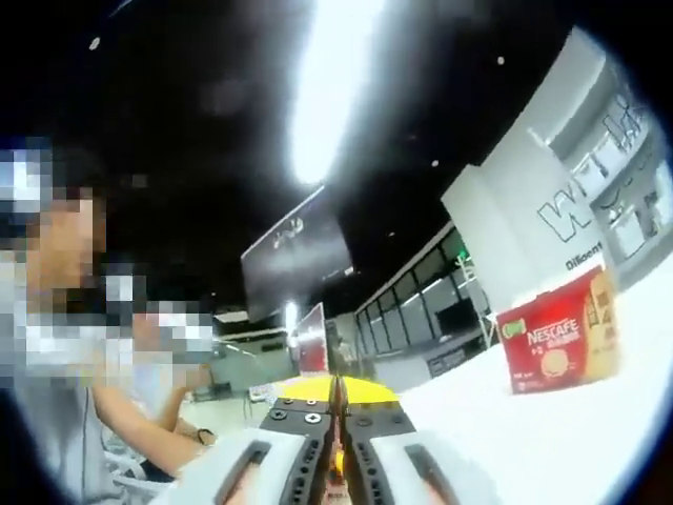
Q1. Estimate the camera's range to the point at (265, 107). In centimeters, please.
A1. approx. 133.1 cm

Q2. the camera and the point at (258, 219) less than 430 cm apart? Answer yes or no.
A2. yes

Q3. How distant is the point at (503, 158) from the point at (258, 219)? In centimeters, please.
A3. approx. 306.8 cm

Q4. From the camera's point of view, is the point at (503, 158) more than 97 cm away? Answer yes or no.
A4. yes

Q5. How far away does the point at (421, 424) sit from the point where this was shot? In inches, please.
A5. approx. 14.3 in

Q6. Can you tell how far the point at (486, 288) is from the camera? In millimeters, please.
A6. approx. 2259 mm

